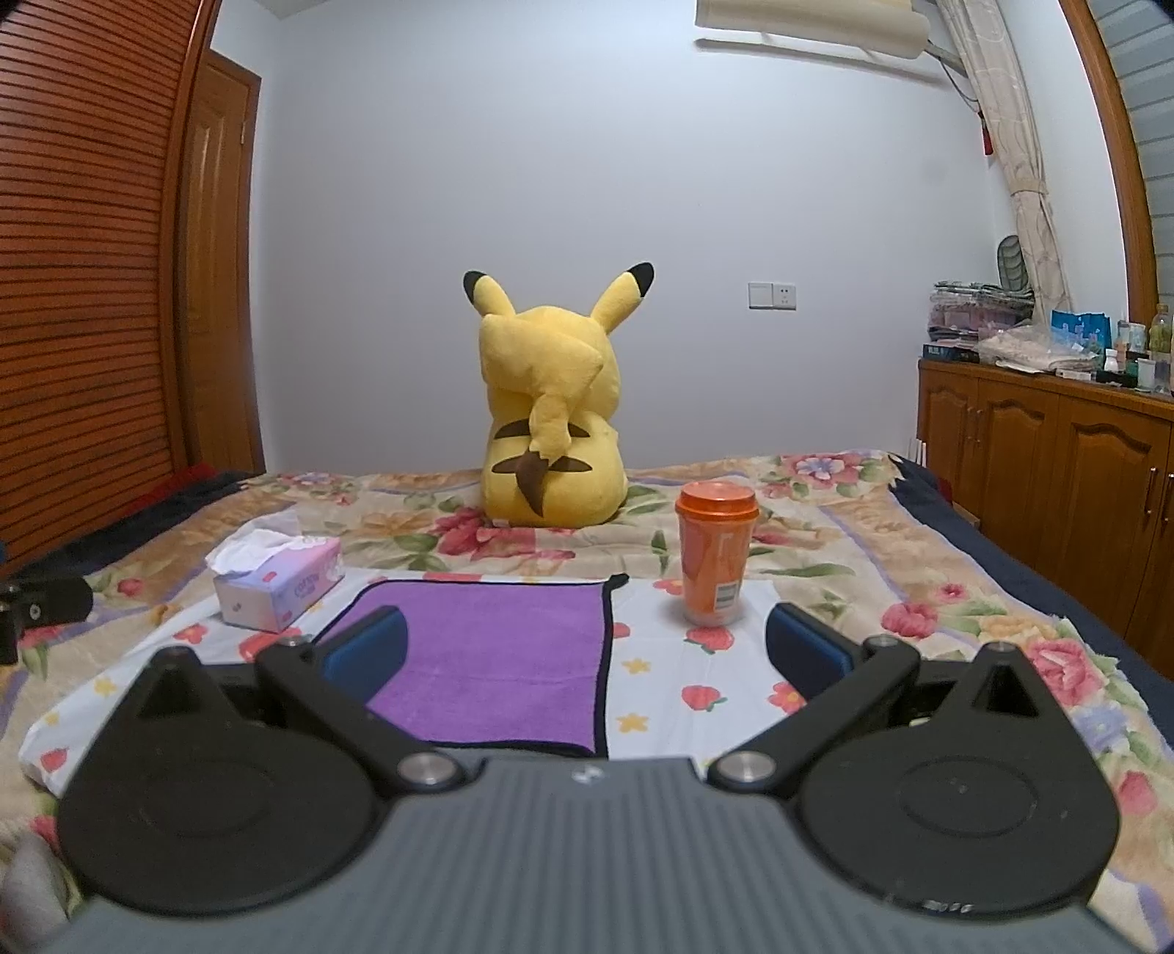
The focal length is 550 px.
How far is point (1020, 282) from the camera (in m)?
1.41
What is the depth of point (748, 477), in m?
1.04
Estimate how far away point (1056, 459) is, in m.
0.98
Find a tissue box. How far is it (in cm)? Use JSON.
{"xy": [266, 597], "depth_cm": 47.7}
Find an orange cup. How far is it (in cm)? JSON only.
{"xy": [719, 511], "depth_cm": 48.4}
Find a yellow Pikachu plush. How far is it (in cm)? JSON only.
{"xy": [548, 362], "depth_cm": 77.7}
